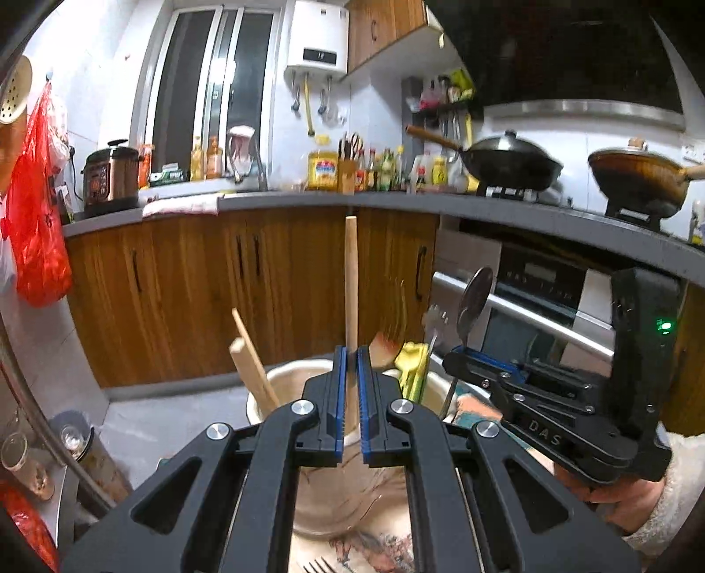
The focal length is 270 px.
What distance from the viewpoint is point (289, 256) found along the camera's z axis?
1.002 metres

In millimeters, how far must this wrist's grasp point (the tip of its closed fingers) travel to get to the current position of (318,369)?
69

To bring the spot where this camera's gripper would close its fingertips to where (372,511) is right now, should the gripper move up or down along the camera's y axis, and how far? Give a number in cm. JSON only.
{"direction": "down", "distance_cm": 18.3}

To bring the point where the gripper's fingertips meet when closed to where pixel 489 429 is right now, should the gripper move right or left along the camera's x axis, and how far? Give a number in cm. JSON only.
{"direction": "right", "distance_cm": 4.1}

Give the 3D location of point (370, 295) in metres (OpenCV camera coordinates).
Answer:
(0.078, 0.021, 0.998)

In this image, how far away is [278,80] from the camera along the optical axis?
1.188 m

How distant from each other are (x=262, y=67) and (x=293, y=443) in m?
1.961

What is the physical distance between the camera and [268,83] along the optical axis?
4.185ft

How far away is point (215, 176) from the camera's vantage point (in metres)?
1.266

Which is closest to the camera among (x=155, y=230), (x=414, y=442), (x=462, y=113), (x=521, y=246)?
(x=414, y=442)

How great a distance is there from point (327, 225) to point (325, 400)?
3.253 ft

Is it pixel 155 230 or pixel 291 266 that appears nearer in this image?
pixel 155 230

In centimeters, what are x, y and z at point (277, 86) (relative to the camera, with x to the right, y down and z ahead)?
(-41.4, -117.3, 120.2)

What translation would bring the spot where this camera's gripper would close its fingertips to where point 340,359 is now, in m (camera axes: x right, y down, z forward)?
(-0.003, -0.006, -0.020)

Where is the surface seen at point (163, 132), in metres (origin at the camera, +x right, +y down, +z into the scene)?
(-1.087, -0.920, 1.103)

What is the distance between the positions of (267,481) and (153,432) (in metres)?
1.140

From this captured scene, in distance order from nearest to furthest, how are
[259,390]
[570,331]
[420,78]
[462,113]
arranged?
[259,390]
[570,331]
[462,113]
[420,78]

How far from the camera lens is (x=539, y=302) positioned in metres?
0.419

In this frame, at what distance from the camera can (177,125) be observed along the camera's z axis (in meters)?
1.133

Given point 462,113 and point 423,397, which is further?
point 462,113

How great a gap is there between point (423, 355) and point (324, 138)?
1.395 meters

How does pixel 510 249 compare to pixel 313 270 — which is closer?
pixel 510 249

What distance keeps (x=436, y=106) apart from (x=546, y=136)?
56.1cm

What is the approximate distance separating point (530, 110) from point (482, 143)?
1.381ft

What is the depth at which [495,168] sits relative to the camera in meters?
0.653

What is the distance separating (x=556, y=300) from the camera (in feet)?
1.268

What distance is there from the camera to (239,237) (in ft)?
2.928
